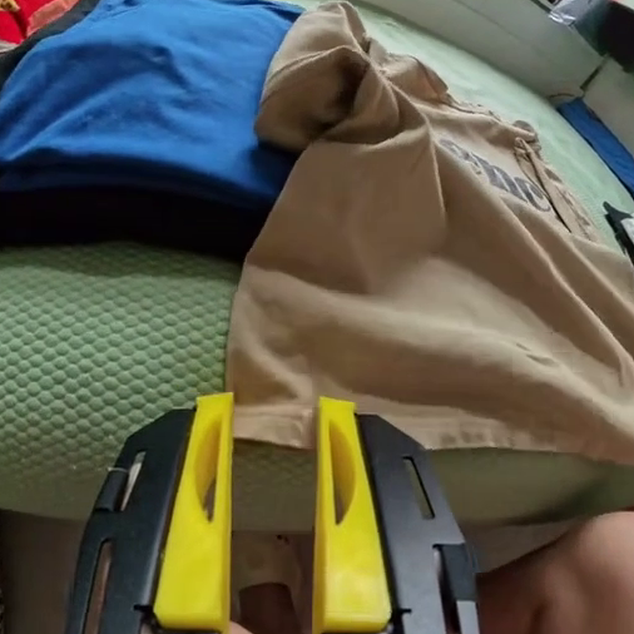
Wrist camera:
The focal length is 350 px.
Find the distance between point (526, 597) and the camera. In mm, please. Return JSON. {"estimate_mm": 249}
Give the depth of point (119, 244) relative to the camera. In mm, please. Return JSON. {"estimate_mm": 185}
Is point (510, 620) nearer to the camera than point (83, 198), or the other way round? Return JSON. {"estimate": "point (83, 198)"}
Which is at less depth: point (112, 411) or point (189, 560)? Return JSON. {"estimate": "point (189, 560)"}
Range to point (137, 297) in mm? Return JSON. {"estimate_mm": 172}
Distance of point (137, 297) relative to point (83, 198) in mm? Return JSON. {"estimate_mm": 67}
